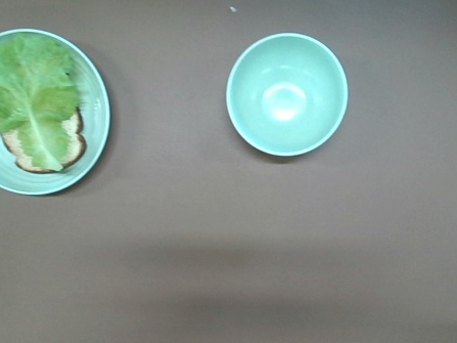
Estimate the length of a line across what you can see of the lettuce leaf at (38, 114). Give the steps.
Real span ≈ 16.8 cm
Endpoints: (18, 34), (52, 169)
Span in pixels = √((52 − 18)² + (169 − 34)²) = 139 px
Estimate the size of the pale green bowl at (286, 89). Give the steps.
Real span ≈ 13.9 cm
Endpoints: (286, 33), (286, 155)
Span in pixels = 155 − 33 = 122 px
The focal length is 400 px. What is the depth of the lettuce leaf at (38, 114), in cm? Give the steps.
Depth = focal length × real span / span in pixels = 400 × 16.8 / 139 = 48.3 cm
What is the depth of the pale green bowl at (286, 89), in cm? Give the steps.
Depth = focal length × real span / span in pixels = 400 × 13.9 / 122 = 45.6 cm
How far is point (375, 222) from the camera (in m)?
0.508
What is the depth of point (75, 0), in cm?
48.9
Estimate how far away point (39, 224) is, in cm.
52.5
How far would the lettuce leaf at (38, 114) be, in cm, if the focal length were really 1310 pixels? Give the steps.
Depth = focal length × real span / span in pixels = 1310 × 16.8 / 139 = 158.3 cm
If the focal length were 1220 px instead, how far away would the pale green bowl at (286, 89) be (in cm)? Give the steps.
Depth = focal length × real span / span in pixels = 1220 × 13.9 / 122 = 139.0 cm
